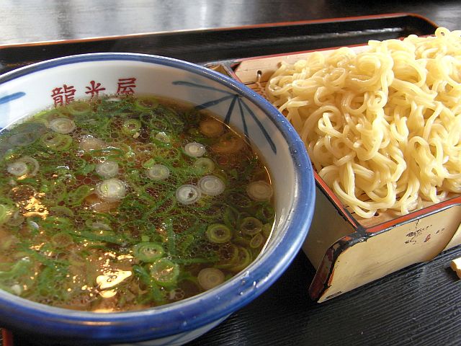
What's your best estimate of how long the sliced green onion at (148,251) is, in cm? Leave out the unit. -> 1.3
